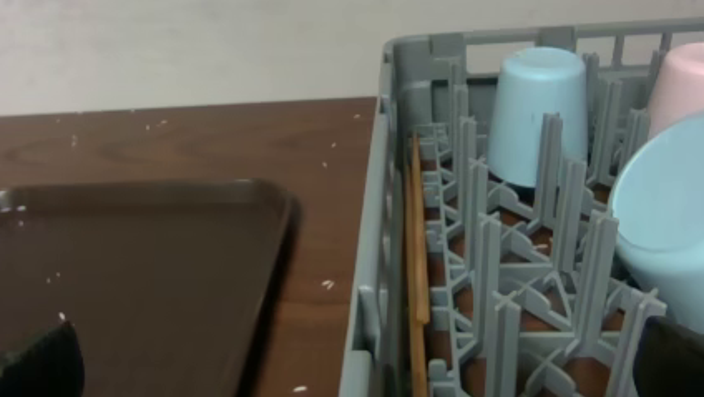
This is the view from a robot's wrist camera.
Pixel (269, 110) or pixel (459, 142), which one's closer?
pixel (459, 142)
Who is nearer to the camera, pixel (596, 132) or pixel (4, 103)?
pixel (596, 132)
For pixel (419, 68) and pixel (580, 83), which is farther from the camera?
pixel (419, 68)
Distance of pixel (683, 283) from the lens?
around 9.6 in
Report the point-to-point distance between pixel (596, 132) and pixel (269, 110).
around 14.0 in
